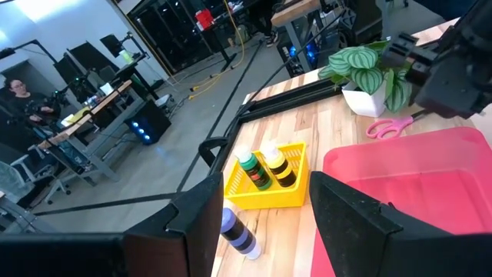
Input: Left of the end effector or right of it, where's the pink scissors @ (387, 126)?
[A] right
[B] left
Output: [A]
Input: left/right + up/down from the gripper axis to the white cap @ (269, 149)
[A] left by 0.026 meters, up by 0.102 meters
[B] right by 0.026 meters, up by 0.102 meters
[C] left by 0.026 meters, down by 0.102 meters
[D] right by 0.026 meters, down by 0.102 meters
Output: [D]
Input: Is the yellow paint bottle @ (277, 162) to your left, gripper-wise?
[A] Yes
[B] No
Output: [B]
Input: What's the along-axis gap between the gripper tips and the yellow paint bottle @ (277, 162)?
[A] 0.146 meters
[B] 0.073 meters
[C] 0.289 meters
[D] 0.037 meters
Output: [C]
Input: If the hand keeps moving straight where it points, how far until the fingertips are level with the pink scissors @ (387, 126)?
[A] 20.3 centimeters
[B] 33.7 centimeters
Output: [B]
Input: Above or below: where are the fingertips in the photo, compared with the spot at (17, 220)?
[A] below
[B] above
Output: [B]
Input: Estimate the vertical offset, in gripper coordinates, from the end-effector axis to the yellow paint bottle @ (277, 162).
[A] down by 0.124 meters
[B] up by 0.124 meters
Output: [A]
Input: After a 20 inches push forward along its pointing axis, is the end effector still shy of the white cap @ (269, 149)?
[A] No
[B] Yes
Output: [A]
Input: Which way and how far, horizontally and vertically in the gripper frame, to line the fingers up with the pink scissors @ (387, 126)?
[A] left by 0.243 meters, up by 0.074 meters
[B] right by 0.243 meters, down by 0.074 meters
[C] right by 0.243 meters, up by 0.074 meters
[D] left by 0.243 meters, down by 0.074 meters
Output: [B]
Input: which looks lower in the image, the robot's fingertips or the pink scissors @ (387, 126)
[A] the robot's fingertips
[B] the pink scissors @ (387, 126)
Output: [A]
